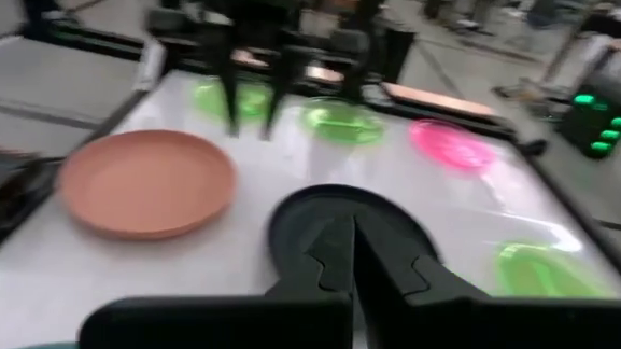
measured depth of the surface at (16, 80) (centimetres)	209.0
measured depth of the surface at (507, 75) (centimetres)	433.0
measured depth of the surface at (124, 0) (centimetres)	356.4
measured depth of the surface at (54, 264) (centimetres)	32.1
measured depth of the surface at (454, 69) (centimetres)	408.0
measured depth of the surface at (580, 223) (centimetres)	55.3
